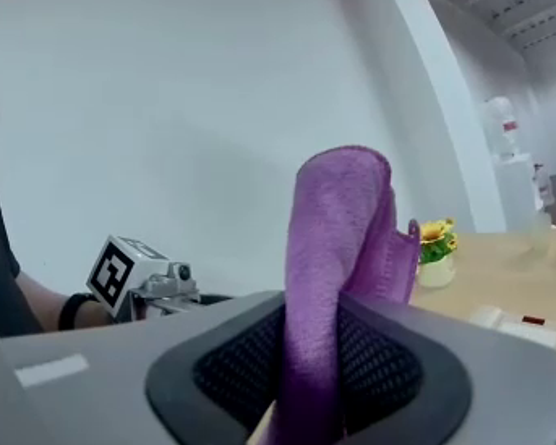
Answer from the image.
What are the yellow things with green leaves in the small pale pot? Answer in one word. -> Flowers
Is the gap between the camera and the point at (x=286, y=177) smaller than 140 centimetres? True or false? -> True
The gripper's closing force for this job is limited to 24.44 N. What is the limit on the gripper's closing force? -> The closing force is limited to 24.44 N.
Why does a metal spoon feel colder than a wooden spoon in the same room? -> Metal conducts heat away from your hand faster than wood does.
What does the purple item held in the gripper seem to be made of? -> It seems to be made of soft, fuzzy fabric.
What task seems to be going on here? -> A gripper seems to be picking up or moving a purple cloth over a table.
